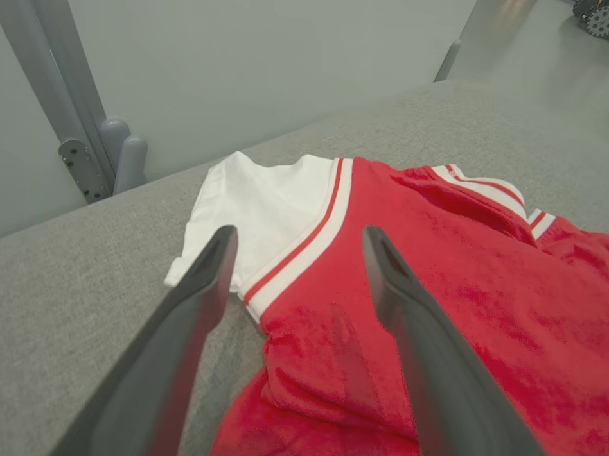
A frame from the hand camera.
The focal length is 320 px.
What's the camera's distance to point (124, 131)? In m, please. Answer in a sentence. The estimated depth of point (124, 131) from the camera is 0.459 metres.
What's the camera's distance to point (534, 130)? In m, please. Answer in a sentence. The estimated depth of point (534, 130) from the camera is 0.413 metres.
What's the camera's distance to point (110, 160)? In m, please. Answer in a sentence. The estimated depth of point (110, 160) from the camera is 0.472 metres.
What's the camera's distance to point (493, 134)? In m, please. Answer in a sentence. The estimated depth of point (493, 134) from the camera is 0.390 metres.
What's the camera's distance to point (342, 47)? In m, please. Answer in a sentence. The estimated depth of point (342, 47) from the camera is 0.605 metres.
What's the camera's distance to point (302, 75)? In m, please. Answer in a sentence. The estimated depth of point (302, 75) from the camera is 0.595 metres.
